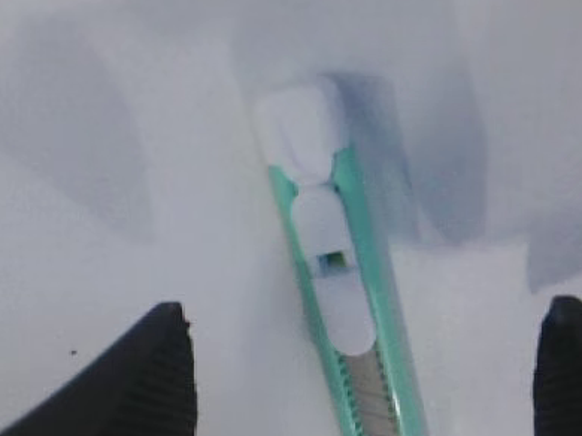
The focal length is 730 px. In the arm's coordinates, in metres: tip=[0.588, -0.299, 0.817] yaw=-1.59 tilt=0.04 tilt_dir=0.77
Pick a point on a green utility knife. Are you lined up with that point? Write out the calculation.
Green utility knife: pixel (342, 266)
Going straight down, the gripper lands at: (360, 290)
Offset right in the image ~ -0.003 m
Offset up in the image ~ 0.004 m
Image right, in the arm's axes = (cos(yaw), sin(yaw)) = (cos(-1.59), sin(-1.59)) = (-0.019, -1.000)
Image up, in the arm's axes = (-sin(yaw), cos(yaw)) = (1.000, -0.019)
Move = offset right * image right + offset up * image up = -0.003 * (-0.019, -1.000) + 0.004 * (1.000, -0.019) = (0.004, 0.003) m
New position = tip + move = (0.588, -0.299) + (0.004, 0.003) = (0.592, -0.296) m
Length of the move = sqrt(0.004**2 + 0.003**2) = 0.005 m
Lined up (within 0.02 m)? 0.005 < 0.02, so yes
